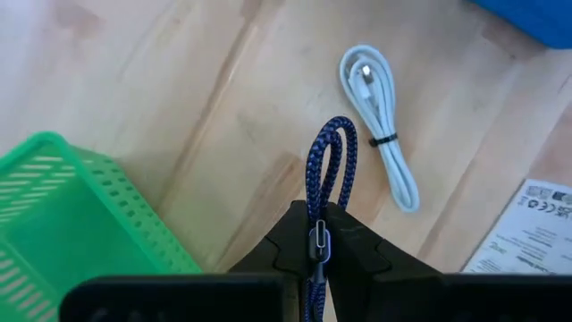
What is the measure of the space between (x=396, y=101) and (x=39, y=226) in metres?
0.259

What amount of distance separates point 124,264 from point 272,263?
18.4 cm

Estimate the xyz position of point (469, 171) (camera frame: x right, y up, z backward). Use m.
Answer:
(0.137, -0.006, -0.218)

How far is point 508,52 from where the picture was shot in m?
0.210

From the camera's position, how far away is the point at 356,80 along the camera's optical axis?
191mm

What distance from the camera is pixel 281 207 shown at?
0.208m

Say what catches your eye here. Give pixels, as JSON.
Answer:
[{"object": "blue braided cable", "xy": [324, 174]}]

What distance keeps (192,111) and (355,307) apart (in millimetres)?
167

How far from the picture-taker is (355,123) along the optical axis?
0.676ft

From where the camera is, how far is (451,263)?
22.5 centimetres

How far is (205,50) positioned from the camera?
192 mm

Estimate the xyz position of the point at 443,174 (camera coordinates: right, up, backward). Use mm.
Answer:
(117, -8, -217)

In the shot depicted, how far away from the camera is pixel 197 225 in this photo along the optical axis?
204 mm

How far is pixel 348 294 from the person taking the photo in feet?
0.227

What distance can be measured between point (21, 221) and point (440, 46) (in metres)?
0.311
